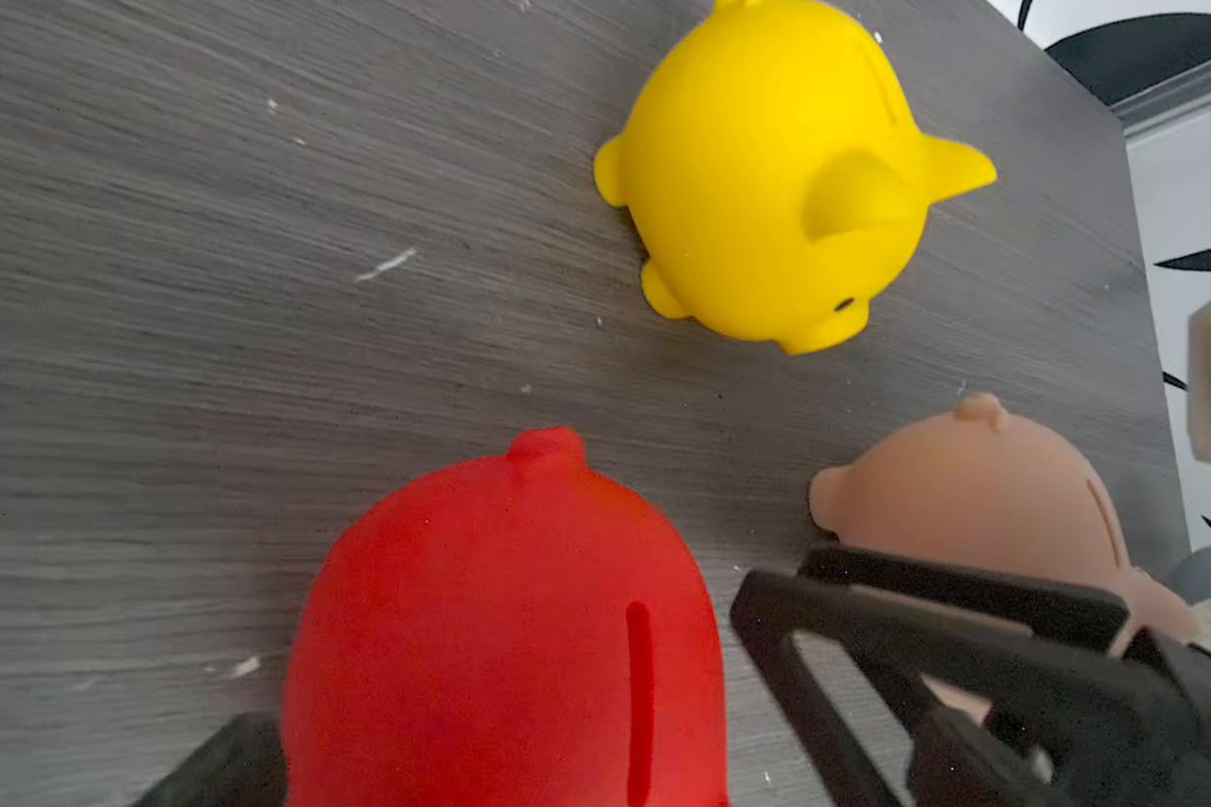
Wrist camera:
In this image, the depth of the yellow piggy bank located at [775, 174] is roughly 20.6 cm.
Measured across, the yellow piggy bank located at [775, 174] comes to 10.5 cm.
